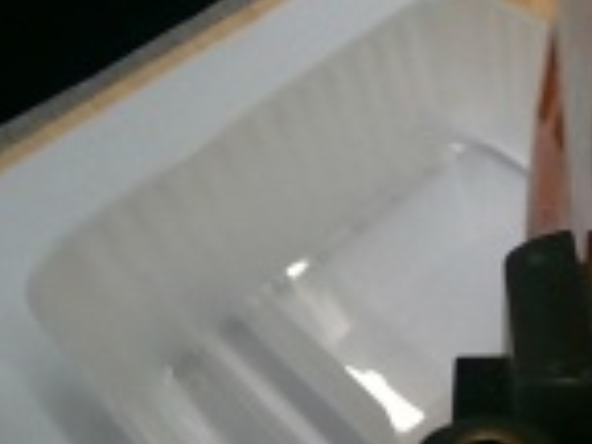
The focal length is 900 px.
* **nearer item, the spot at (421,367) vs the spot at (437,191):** the spot at (421,367)
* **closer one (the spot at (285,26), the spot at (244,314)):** the spot at (244,314)
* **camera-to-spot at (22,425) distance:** 17in
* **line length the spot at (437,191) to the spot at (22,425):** 9in
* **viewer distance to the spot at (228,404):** 16in
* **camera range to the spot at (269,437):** 15in
